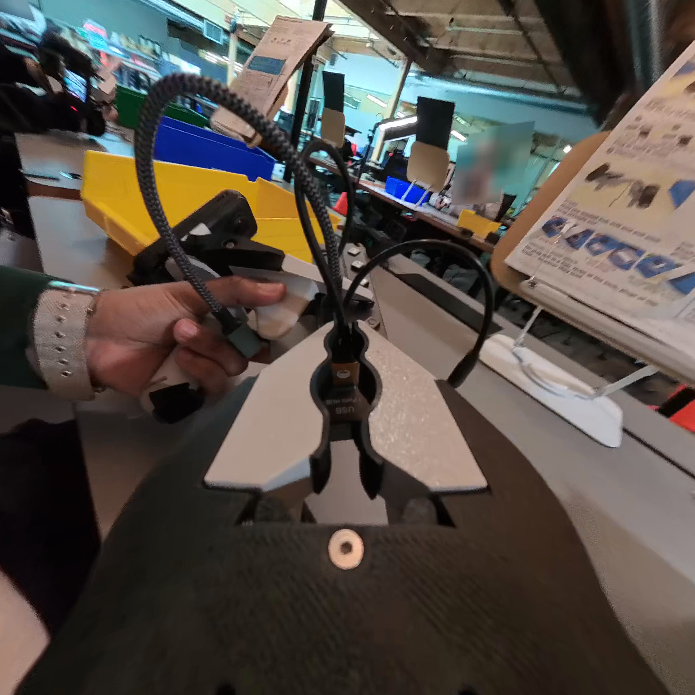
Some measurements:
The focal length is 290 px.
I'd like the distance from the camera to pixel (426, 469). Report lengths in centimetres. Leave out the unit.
6.7
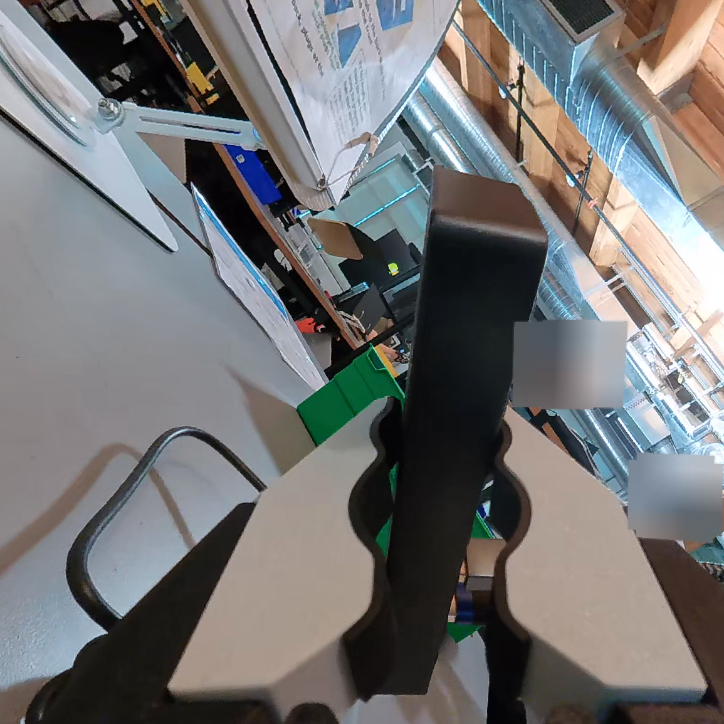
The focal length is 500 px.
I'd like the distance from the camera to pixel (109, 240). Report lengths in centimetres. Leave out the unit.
36.9
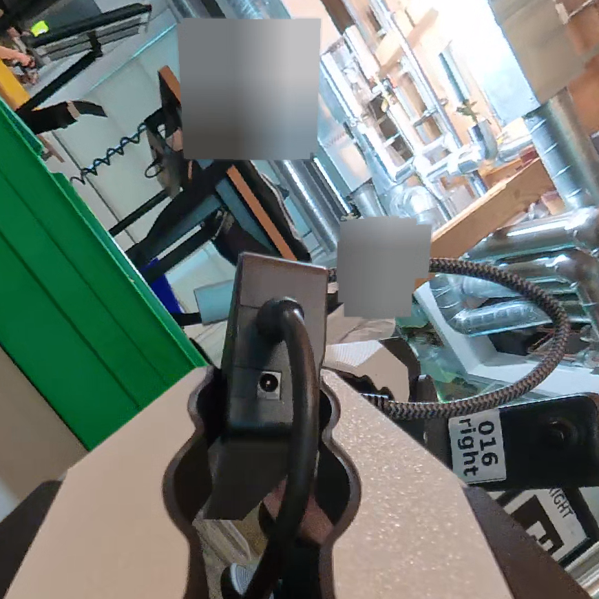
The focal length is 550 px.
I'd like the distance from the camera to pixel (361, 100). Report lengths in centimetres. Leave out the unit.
515.8
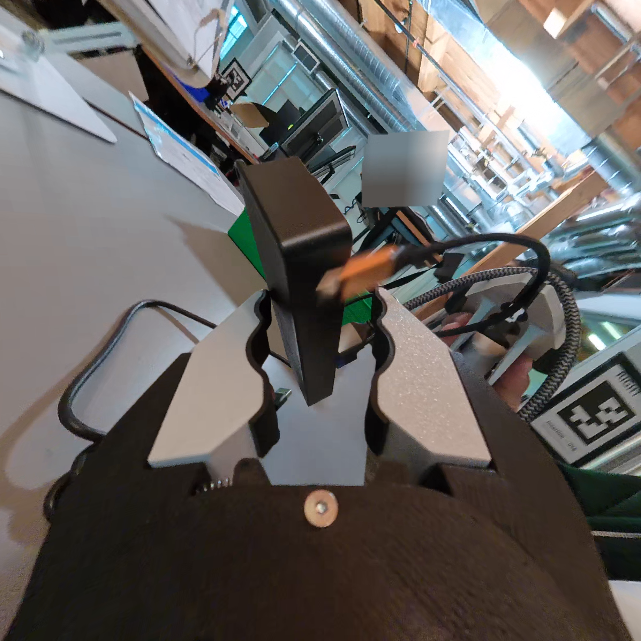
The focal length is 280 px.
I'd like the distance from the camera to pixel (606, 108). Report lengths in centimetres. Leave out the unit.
195.0
